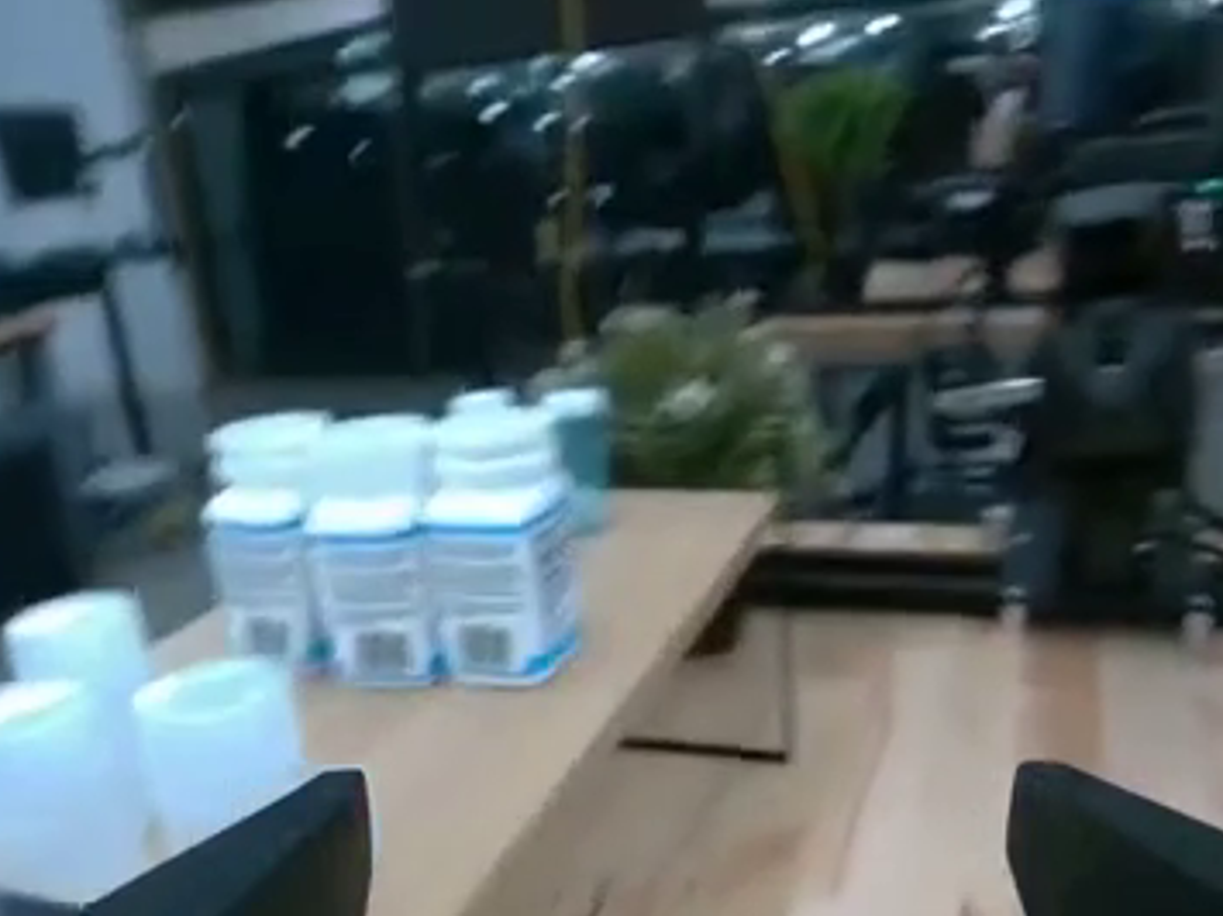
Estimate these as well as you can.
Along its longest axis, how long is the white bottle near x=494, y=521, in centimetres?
Around 8.6 cm
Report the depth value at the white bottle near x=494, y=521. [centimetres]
Around 34.2 cm
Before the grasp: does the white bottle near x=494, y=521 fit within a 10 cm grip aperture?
Yes
